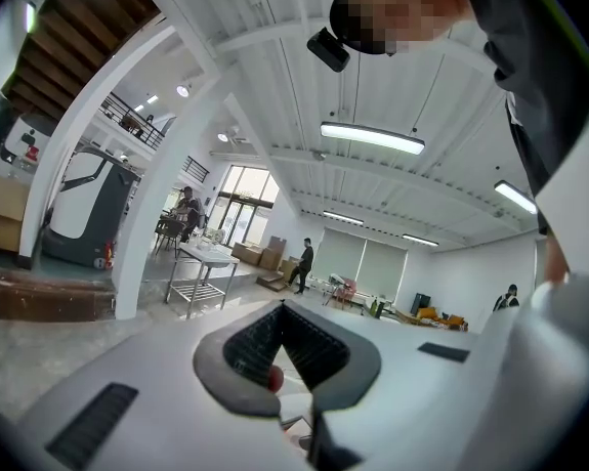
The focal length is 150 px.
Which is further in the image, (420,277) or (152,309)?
(420,277)

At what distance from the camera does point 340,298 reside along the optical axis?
4.63m

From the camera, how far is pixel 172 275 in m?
1.48

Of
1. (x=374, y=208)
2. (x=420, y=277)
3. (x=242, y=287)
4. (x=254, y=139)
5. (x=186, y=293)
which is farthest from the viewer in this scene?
(x=420, y=277)

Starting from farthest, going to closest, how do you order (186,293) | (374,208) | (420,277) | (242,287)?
(420,277), (374,208), (242,287), (186,293)

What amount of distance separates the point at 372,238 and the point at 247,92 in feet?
16.46

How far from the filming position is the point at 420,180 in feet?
6.47

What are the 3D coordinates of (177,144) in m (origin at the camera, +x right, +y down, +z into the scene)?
(-0.994, -0.776, 0.980)

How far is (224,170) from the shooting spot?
5.03 m

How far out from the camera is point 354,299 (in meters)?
4.85

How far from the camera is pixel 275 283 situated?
4323 mm

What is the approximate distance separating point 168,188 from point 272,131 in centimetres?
184.8

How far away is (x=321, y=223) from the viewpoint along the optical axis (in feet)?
16.75

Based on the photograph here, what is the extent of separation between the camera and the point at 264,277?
415.9 cm

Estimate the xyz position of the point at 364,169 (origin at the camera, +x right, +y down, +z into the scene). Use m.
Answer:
(1.095, -1.008, 2.184)

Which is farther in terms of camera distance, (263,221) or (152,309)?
(263,221)

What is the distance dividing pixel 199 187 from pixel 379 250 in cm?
672.9

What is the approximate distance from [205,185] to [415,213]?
6569 mm

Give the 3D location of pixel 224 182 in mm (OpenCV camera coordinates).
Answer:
(-2611, -1988, 5251)

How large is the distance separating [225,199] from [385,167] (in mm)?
5047

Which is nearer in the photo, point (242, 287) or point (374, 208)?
point (242, 287)

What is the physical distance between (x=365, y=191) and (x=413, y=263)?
11.352 feet

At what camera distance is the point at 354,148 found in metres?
2.03
